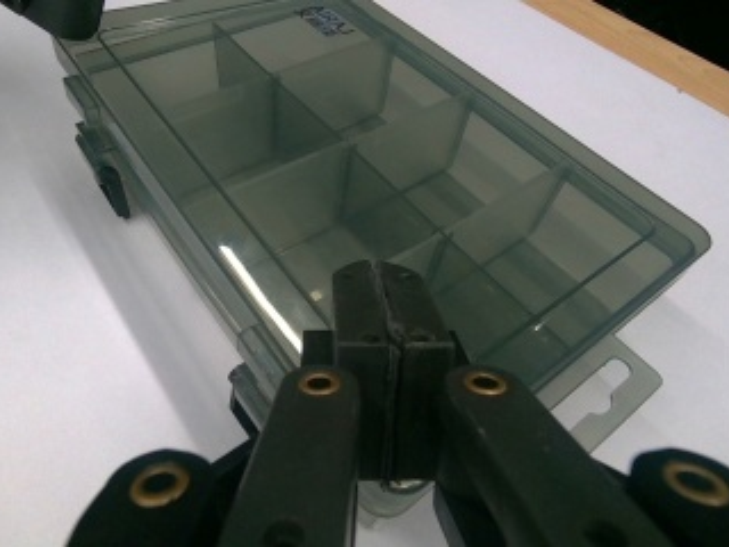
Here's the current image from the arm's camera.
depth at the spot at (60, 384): 15 centimetres
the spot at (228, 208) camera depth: 14 centimetres
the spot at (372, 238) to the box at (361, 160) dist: 3 centimetres
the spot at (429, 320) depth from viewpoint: 9 centimetres
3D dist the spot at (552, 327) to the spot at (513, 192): 5 centimetres
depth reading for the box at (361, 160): 17 centimetres
